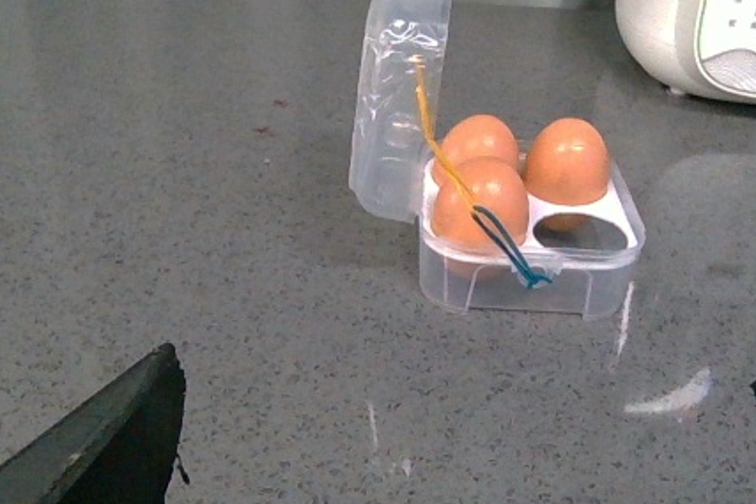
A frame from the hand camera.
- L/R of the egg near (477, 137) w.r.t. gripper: Right
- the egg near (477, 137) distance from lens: 13 in
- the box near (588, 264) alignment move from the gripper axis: Right 3 in / down 4 in
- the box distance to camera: 12 in
